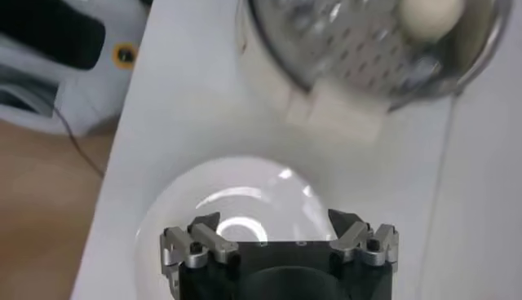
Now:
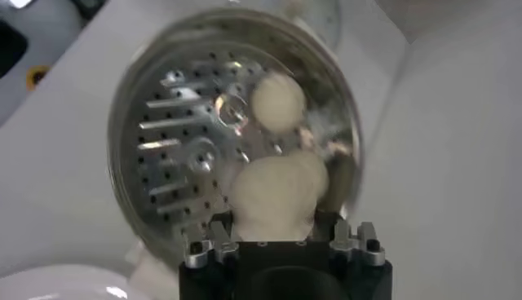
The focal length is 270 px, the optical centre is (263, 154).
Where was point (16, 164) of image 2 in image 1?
[158, 88]
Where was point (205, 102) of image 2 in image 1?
out of view
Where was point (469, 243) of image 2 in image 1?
out of view
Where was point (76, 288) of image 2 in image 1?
[238, 183]
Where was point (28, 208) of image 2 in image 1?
[179, 124]
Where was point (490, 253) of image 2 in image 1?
out of view
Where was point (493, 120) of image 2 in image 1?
out of view
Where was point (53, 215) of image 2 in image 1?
[199, 127]
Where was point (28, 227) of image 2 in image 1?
[184, 139]
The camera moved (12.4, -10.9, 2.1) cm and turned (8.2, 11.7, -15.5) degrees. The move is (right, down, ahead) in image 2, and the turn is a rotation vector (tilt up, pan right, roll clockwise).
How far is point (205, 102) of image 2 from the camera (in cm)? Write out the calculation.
Same point in image 1: out of view, so can't triangulate
Depth ~ 33.6 cm
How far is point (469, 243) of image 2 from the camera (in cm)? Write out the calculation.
Same point in image 1: out of view, so can't triangulate
Depth ~ 38.8 cm
